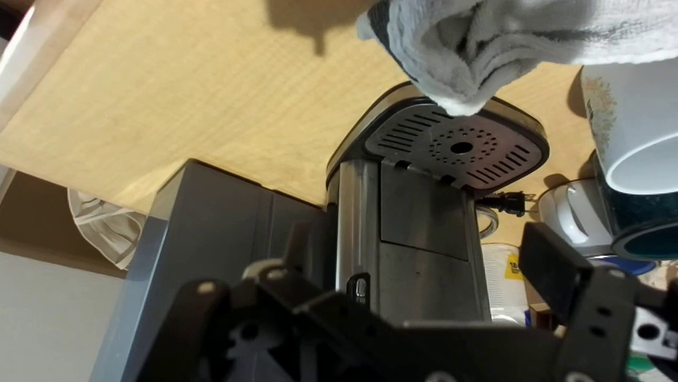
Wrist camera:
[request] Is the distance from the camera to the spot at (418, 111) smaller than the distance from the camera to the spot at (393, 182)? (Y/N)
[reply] Y.
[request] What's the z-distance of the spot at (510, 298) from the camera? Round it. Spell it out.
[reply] Fifty-five centimetres.
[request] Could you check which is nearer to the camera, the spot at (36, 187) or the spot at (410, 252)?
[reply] The spot at (410, 252).
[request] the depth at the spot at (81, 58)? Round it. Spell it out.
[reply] Twenty-nine centimetres.
